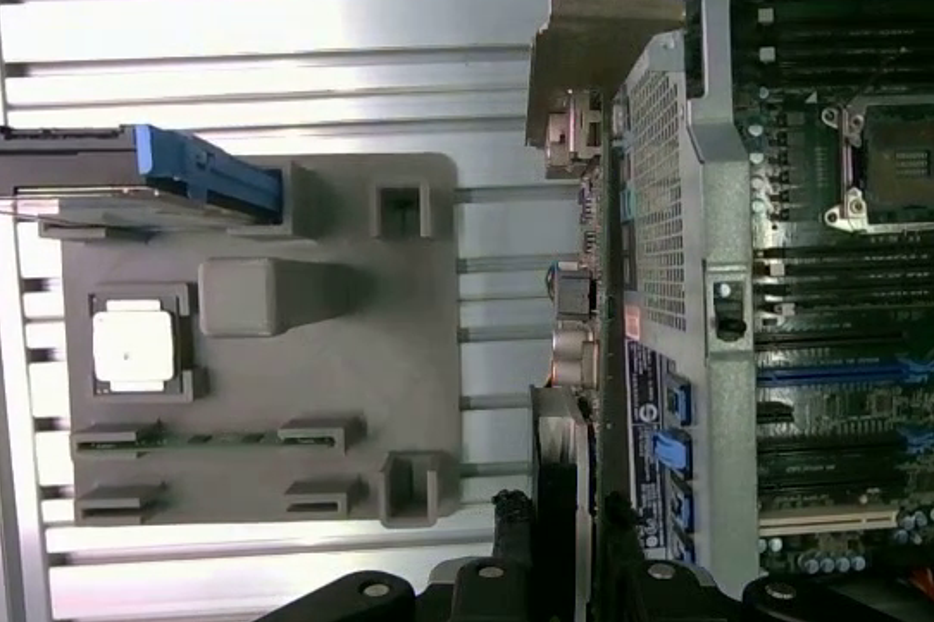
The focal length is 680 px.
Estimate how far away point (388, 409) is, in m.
0.387
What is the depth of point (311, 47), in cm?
38.1
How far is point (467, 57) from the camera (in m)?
0.383
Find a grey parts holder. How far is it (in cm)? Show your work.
Location: (321, 416)
Edge pixels: (67, 346), (457, 339)
Apparent size = √((457 − 67)² + (346 − 339)²) = 390 px
Real size ≈ 21.7 cm
Depth = focal length × real size / apparent size = 680 × 21.7 / 390 = 37.8 cm
